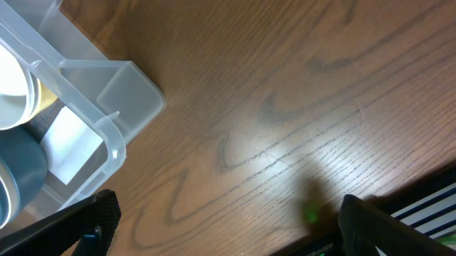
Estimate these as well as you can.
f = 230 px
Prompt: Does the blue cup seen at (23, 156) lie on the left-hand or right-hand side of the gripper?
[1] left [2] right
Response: 1

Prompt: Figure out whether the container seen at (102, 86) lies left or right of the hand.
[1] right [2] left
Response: 2

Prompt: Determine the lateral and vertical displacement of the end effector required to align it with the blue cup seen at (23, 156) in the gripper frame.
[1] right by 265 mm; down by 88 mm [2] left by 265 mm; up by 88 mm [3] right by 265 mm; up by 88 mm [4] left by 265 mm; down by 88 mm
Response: 4

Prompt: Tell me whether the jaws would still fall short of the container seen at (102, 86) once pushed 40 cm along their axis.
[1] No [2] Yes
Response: 1

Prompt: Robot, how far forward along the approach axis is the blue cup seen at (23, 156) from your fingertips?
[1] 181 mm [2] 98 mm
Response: 1

